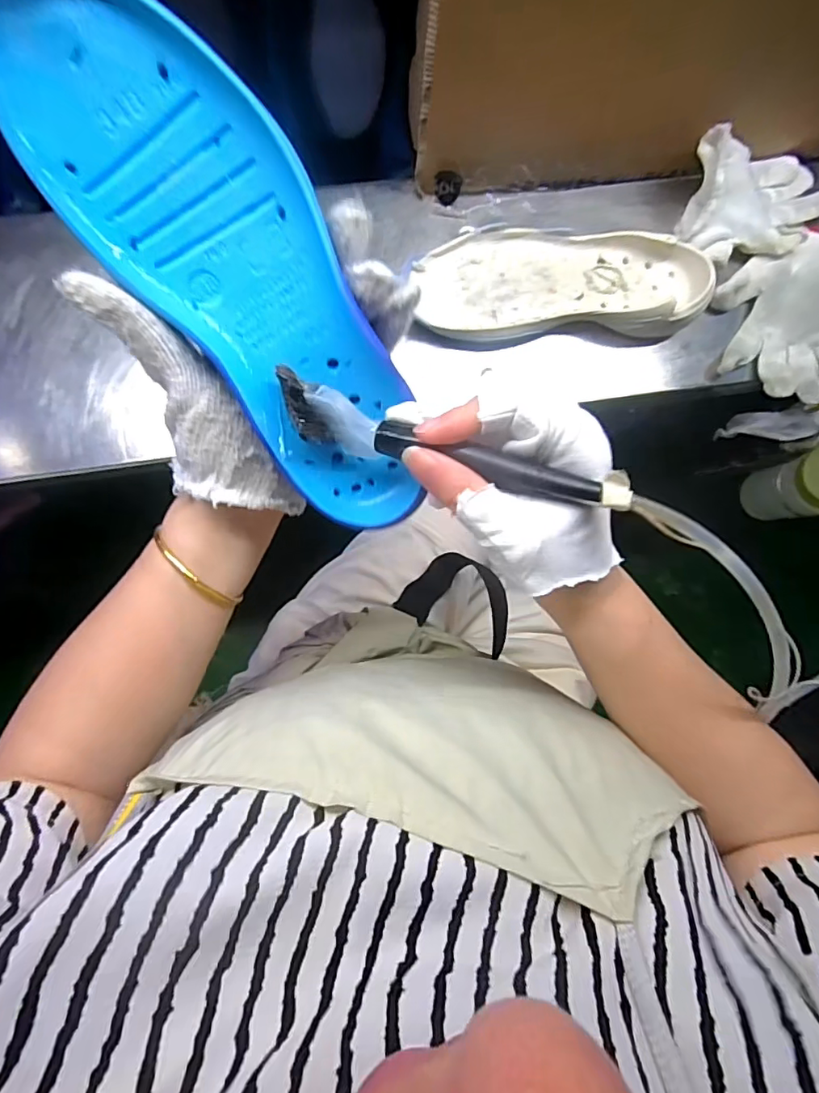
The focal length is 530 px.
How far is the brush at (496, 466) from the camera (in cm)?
23.9
